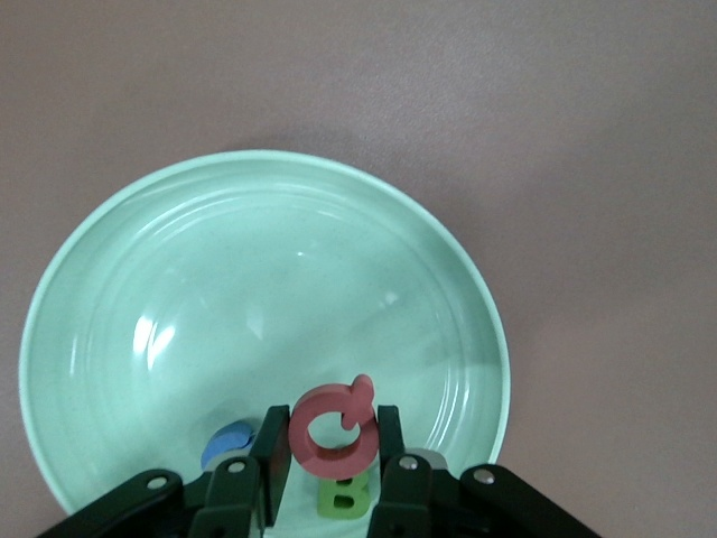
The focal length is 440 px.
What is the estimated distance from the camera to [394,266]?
0.619ft

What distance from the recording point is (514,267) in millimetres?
196

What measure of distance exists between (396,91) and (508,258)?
0.288 ft

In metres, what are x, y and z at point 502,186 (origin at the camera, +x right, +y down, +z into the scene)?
(0.062, -0.037, 0.189)

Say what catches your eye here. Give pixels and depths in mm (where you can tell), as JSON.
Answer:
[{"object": "red letter", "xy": [328, 436], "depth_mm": 205}, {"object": "blue letter", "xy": [227, 444]}, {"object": "mint green plate", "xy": [224, 291], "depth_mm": 191}]

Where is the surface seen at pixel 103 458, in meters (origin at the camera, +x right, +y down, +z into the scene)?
(-0.116, 0.084, 0.193)

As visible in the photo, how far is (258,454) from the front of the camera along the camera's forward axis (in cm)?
12.5

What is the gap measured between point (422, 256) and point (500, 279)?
0.138ft

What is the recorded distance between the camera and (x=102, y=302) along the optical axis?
7.25 inches

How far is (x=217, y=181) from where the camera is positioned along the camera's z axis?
170mm

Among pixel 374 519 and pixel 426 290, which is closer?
pixel 374 519

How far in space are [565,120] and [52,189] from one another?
0.222 metres

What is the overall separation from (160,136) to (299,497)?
6.98 inches

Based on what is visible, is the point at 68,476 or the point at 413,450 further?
the point at 68,476

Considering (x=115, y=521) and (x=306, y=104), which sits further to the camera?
(x=306, y=104)

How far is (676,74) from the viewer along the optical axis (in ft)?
0.600

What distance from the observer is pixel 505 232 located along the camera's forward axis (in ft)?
0.634

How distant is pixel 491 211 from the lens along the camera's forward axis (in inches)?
7.53
